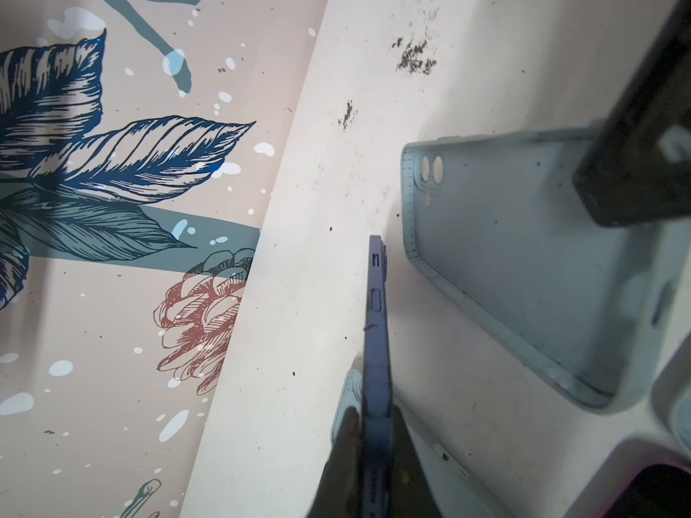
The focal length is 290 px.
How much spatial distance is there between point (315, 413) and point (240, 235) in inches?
11.27

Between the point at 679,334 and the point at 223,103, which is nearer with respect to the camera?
the point at 679,334

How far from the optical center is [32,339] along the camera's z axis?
40.8cm

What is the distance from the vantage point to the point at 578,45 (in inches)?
5.54

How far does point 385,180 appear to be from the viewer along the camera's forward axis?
0.821 feet

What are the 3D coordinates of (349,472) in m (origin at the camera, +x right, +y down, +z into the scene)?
(0.001, 0.045, 0.068)

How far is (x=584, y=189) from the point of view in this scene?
68 mm

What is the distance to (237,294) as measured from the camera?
0.508 meters

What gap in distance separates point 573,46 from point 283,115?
1.209 feet

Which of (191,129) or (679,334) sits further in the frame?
(191,129)

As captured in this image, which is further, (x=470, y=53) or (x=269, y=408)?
(x=269, y=408)

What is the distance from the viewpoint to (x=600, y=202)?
6.5 centimetres

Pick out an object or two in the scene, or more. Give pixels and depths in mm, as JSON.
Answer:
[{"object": "blue phone", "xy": [377, 323], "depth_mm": 101}]

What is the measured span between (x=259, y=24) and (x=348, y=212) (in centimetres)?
27.9

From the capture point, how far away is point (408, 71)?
0.797ft

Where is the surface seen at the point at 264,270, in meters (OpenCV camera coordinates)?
(-0.114, 0.015, 0.434)

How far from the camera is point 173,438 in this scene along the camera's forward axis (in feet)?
1.837

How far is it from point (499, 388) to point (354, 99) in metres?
0.280
